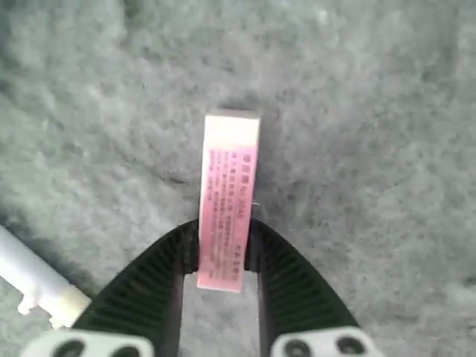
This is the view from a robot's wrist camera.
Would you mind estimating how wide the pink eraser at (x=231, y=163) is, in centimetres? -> My estimate is 1.6 centimetres.
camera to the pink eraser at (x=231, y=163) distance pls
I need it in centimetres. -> About 10.1 centimetres.
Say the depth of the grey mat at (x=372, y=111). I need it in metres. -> 0.107 metres, roughly.
